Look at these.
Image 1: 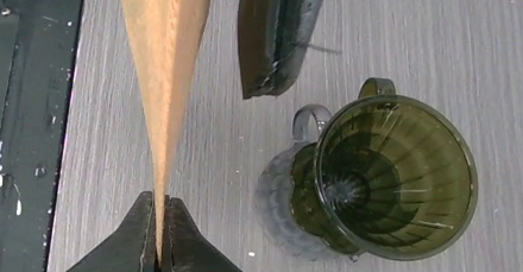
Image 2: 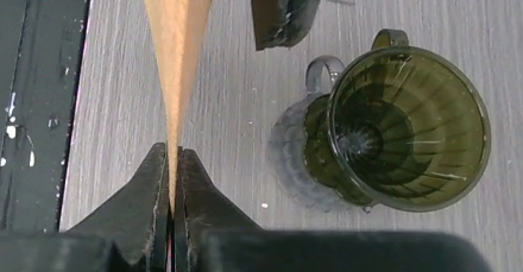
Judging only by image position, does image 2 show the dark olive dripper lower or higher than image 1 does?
Higher
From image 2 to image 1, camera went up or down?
Up
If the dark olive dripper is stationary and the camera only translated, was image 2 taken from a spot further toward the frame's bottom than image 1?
Yes
